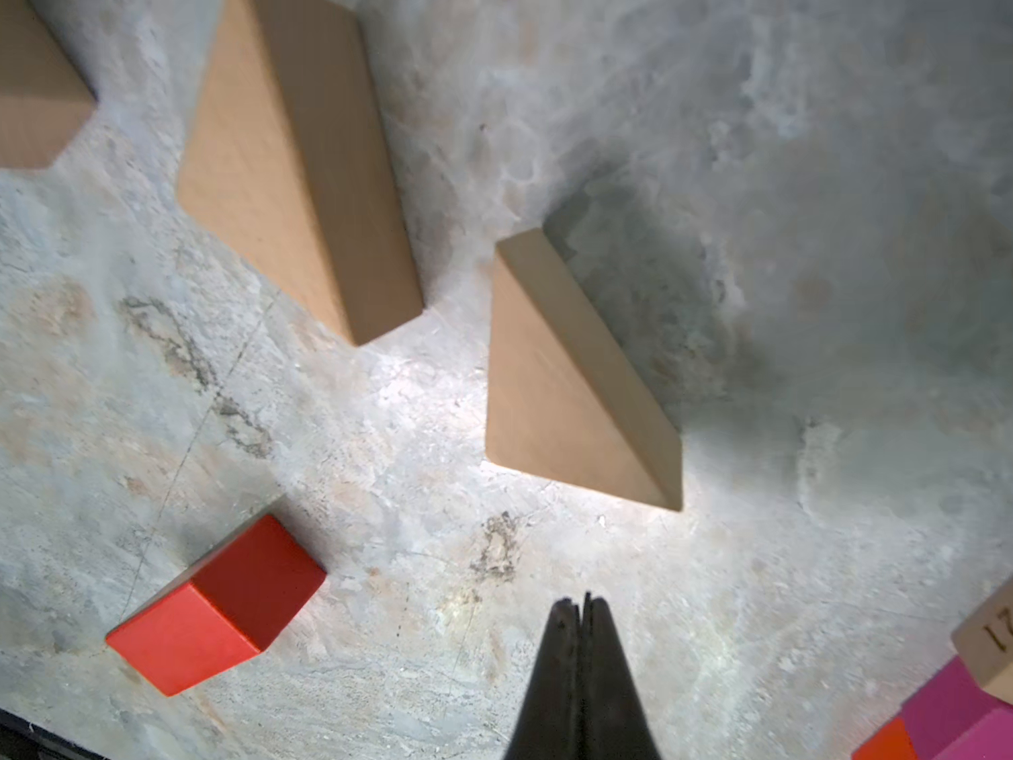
Question: Tell me if the red block at pixel (x=213, y=619) would slide into a 10 mm opening without touching the sides.
Answer: nope

Question: How far is the red block at pixel (x=213, y=619) from where the picture was taken? I need it in mm.
Answer: roughly 131 mm

